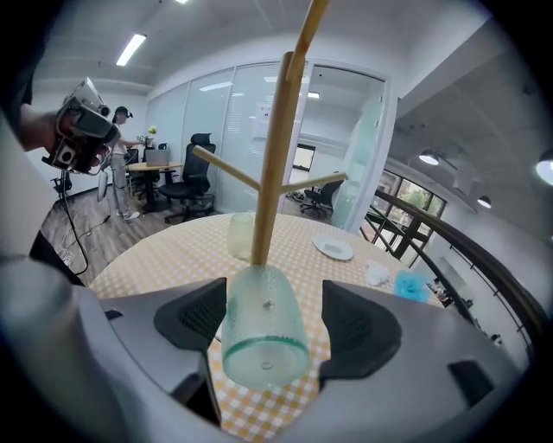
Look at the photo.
**Question:** Tell me which of point <255, 258> and point <265, 190> sits nearer to the lens.
**Answer:** Point <265, 190>

**Question:** point <270, 185> further than 5 centimetres from cam
**Answer:** Yes

**Question:** What depth would a depth sensor at the camera report for point <227, 105>? Use cm. Roughly is fine. Write numbers in words.
**Answer:** One hundred fifty-three centimetres

**Question:** Please report the distance between the lens and point <178, 195>. Use cm. Roughly is fine. Write numbers in words.
**Answer:** One hundred twenty-eight centimetres

**Question:** Between point <228, 176> and point <200, 264>, what's closest to the camera?
**Answer:** Point <200, 264>

